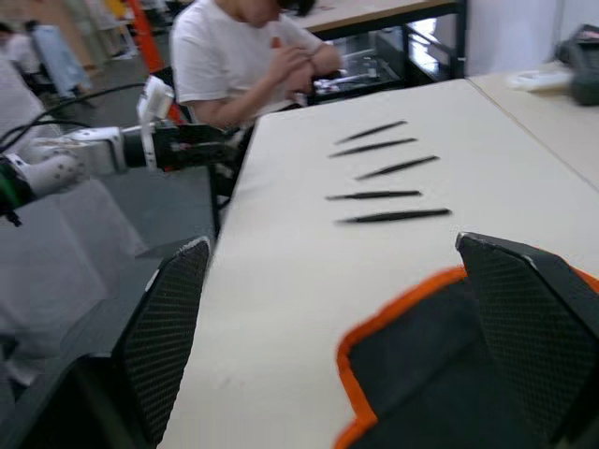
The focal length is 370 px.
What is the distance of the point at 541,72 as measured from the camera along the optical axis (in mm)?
598

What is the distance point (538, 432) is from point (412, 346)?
0.192 metres

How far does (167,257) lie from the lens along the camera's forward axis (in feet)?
0.249

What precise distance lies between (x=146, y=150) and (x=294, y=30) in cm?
86.8

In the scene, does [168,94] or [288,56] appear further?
[288,56]

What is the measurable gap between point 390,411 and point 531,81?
0.574m

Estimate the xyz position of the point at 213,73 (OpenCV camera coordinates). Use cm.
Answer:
(-22.7, -39.6, 97.6)

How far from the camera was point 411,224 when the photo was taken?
374 mm

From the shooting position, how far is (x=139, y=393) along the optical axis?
0.203 ft

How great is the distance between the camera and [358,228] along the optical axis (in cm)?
38.6

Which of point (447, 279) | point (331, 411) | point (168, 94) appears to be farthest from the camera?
point (168, 94)

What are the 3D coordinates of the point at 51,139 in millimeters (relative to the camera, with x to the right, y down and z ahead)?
(-303, -101, 447)

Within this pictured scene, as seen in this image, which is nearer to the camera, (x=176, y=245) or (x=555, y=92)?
(x=176, y=245)

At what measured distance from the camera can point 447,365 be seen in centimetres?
24.0

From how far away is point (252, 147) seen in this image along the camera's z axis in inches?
24.31

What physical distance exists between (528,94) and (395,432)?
0.574m

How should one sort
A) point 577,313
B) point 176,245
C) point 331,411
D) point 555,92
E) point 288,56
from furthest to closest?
1. point 288,56
2. point 555,92
3. point 331,411
4. point 176,245
5. point 577,313

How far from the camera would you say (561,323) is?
63 mm

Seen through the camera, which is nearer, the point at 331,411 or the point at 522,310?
the point at 522,310

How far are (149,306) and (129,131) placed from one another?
1.496ft

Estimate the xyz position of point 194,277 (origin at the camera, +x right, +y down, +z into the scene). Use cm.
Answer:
(-2.6, 1.3, 9.0)

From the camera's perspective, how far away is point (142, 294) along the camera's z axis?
65 millimetres
